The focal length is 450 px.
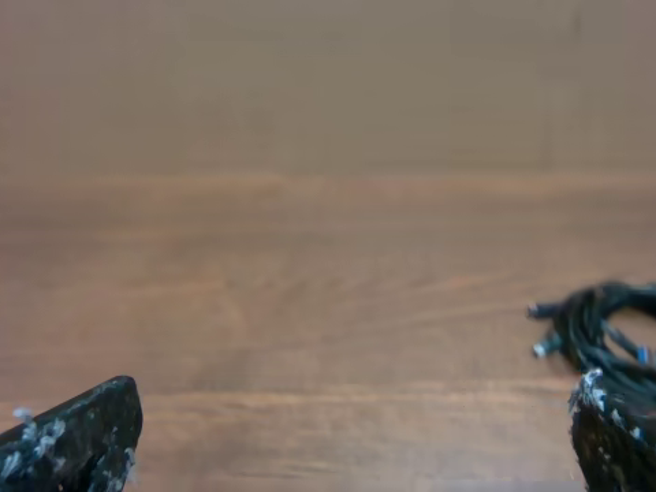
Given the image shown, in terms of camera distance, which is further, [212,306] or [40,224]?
[40,224]

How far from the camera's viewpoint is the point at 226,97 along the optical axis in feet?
1.873

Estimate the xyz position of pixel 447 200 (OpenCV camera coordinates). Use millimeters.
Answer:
(145, -55, 528)

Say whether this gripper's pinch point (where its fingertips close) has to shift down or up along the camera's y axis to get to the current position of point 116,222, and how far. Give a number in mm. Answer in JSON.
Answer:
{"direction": "up", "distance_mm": 60}

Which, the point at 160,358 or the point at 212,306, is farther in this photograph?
the point at 212,306

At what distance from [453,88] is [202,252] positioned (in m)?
0.369

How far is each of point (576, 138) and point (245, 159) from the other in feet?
1.501

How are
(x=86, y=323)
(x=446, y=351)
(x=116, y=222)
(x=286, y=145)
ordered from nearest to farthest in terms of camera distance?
(x=446, y=351) < (x=86, y=323) < (x=116, y=222) < (x=286, y=145)

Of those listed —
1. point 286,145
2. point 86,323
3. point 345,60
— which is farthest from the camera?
point 286,145

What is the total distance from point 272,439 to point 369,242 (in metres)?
0.231

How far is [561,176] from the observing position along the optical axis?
580mm

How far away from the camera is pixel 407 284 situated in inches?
15.37

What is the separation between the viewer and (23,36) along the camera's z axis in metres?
0.540

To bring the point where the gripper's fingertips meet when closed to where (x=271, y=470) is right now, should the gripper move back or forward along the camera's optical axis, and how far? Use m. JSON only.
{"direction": "forward", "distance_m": 0.155}

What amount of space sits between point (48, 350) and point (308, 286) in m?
0.198

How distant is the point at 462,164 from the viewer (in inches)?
24.11

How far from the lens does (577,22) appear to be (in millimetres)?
516

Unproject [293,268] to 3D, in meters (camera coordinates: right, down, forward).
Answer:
(-0.031, 0.021, 0.417)

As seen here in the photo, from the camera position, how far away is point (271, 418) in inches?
11.00

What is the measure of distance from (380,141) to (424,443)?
1.397 feet

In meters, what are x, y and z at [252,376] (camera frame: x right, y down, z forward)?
(-0.051, 0.090, 0.309)

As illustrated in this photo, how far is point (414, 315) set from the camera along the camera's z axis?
0.356 m

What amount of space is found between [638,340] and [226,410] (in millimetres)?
305

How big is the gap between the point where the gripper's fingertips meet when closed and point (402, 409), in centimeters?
20.2

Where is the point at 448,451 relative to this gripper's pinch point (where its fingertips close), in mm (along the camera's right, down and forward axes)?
(64, 86, 158)

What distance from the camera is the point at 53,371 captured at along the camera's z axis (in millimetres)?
321

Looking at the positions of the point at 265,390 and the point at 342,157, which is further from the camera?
the point at 342,157
